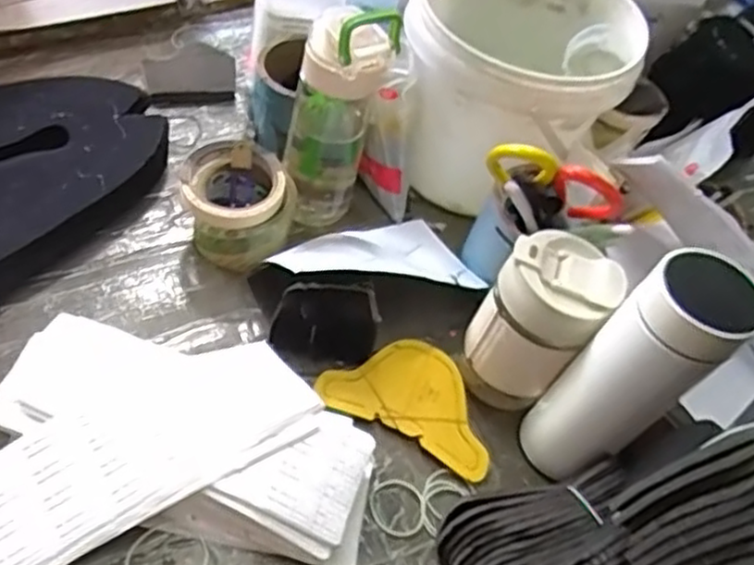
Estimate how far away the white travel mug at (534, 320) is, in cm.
57.0
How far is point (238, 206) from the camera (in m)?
0.635
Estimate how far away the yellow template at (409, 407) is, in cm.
60.5
